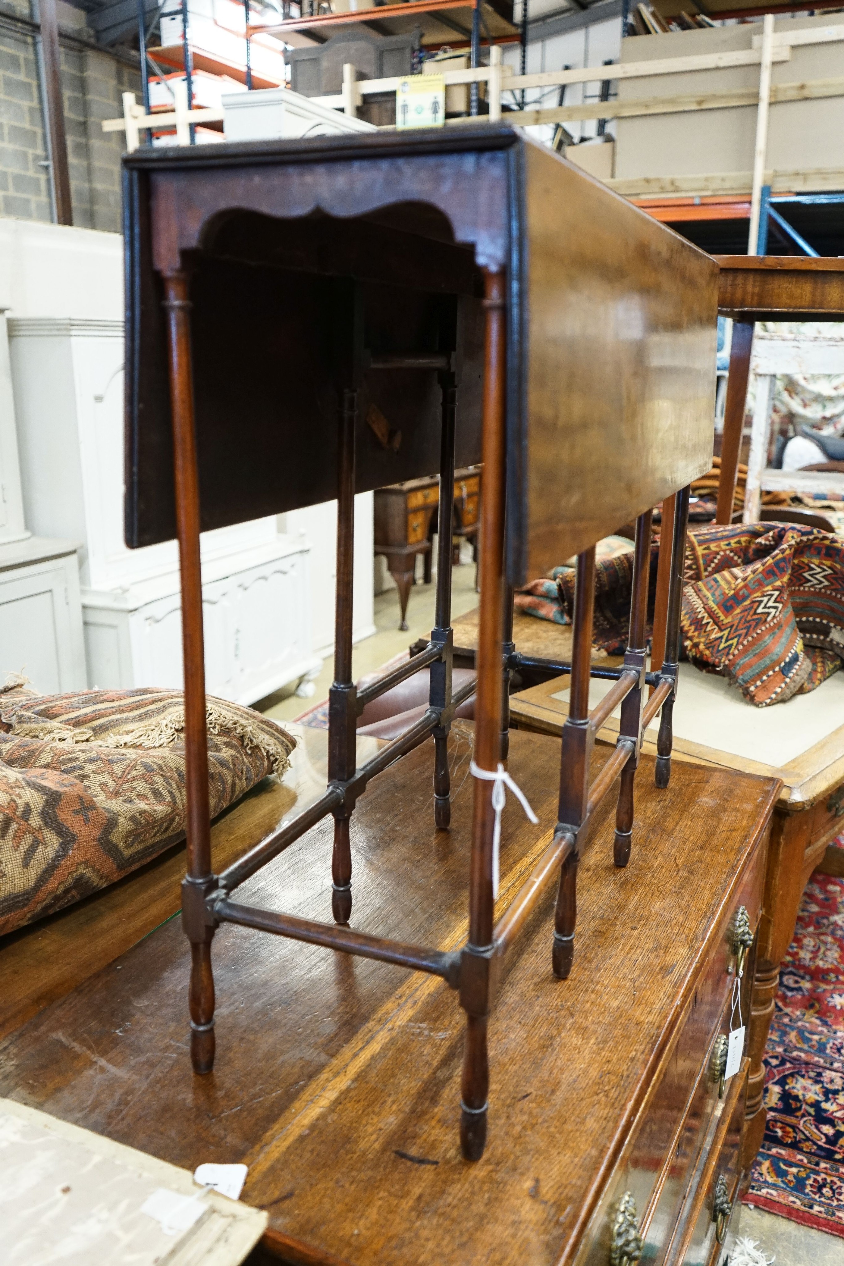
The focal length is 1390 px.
<question>What is the true 3D distance from the turned leg foot located at (475, 1089) to the white string tie located at (499, 807)? A rough figure will do.</question>
<answer>0.2 m</answer>
<question>Which object lies further away from the lens, the turned leg foot located at (475, 1089) or the spot at pixel (6, 937)?</question>
<answer>the spot at pixel (6, 937)</answer>
<question>Give me the range from the camera to the white string tie. A rough figure will do.</question>
<answer>1.0 m</answer>
<question>Say how far the spot at pixel (167, 181) is from the spot at pixel (39, 822). A rough figure will do.</question>
<answer>0.7 m</answer>
<question>What distance separates the spot at pixel (49, 804) from the camera? A rough figure will do.</question>
<answer>1.4 m</answer>
<question>How far away does the spot at pixel (167, 181) sit from the point where this was shot? A rough figure will do.</question>
<answer>1.0 m</answer>
<question>Let me know the depth of the spot at pixel (39, 822). A rough figure will do.</question>
<answer>1.4 m</answer>
